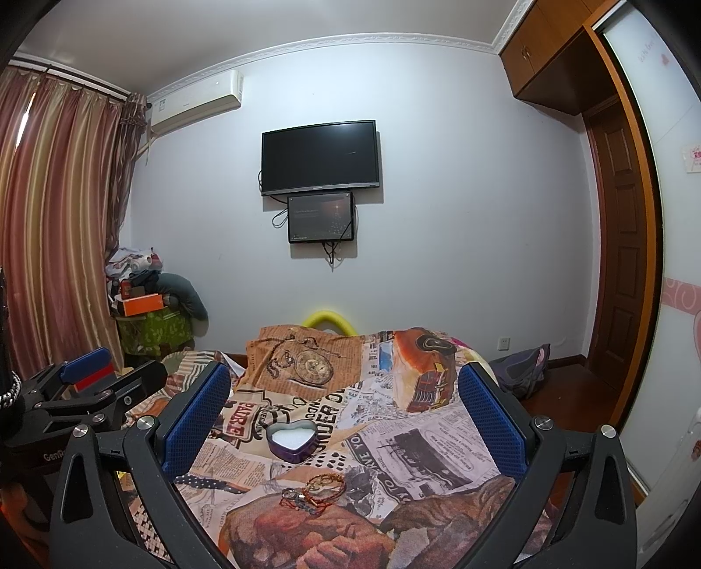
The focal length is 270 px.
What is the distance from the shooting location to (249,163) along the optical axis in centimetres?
160.6

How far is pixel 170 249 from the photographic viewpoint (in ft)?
5.821

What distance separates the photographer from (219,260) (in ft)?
5.698

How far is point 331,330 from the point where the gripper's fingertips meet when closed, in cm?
156.8

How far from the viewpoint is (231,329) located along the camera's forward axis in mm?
1811

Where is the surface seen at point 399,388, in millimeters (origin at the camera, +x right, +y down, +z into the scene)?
(150, 258, 663)

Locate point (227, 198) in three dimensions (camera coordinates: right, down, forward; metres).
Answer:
(-0.780, -0.622, 1.661)

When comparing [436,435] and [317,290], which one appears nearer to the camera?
[436,435]

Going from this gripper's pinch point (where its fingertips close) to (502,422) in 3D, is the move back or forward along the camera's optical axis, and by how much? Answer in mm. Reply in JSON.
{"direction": "back", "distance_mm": 54}

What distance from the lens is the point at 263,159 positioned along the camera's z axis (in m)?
1.519

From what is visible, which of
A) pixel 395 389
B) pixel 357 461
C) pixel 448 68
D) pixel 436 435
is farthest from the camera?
pixel 448 68

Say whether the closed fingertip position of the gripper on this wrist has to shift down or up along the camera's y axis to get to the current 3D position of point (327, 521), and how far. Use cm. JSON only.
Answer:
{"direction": "down", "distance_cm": 23.3}

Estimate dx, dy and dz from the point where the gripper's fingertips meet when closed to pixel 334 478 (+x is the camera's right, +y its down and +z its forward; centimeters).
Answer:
(-1.2, 24.1, 19.7)

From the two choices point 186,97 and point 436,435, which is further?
point 186,97

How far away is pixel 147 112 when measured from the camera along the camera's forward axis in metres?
1.585

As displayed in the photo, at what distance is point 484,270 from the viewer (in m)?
1.538

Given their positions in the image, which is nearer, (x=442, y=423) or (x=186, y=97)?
(x=442, y=423)

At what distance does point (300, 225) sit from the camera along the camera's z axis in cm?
156.4

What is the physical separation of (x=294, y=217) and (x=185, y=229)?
0.888 meters

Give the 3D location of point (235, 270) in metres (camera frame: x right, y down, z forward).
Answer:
(-0.720, -0.125, 1.736)

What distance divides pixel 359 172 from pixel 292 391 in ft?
4.092

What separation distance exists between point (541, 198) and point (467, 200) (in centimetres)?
59.3

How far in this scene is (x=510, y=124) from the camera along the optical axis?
1341 mm

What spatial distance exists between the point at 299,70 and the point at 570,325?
2749 millimetres

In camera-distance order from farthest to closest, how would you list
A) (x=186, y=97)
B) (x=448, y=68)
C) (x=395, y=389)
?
1. (x=186, y=97)
2. (x=448, y=68)
3. (x=395, y=389)

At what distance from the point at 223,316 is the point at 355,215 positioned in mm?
1146

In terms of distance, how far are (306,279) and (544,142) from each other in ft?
6.525
